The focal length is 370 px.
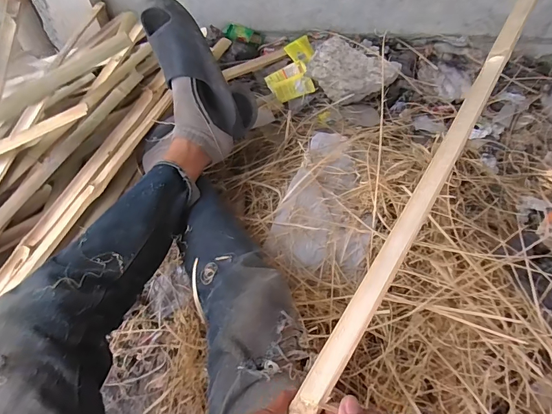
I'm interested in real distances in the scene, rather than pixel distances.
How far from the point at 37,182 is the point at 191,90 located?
14.68 inches

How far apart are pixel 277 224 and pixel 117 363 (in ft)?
1.30

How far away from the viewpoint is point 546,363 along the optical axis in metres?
0.66

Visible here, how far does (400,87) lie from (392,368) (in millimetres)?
752

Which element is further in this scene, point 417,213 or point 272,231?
point 272,231

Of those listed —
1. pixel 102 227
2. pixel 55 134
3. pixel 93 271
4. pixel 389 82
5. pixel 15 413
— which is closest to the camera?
pixel 15 413

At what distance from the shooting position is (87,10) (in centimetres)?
101.1

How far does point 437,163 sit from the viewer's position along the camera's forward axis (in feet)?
1.57

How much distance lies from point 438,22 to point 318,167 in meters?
0.65

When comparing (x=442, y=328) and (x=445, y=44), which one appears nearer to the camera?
(x=442, y=328)

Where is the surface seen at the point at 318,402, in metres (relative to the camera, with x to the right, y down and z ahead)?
(0.039, 0.180, 0.344)

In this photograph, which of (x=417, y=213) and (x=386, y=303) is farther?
(x=386, y=303)

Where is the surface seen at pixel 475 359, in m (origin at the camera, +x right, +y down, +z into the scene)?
(0.331, 0.253, 0.616)

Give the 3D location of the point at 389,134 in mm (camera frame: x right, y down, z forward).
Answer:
(283, -179, 922)

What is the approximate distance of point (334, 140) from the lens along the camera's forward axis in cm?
83.8

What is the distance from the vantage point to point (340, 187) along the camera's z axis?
30.15 inches

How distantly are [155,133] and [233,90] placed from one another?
20.0 cm

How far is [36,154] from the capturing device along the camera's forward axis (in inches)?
30.64

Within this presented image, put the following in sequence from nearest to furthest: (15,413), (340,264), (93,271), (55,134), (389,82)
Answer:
(15,413), (93,271), (340,264), (55,134), (389,82)

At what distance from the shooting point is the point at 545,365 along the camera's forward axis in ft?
2.16

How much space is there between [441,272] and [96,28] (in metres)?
1.07

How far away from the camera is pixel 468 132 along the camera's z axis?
48.6 cm

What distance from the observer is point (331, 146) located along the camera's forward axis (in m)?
0.82
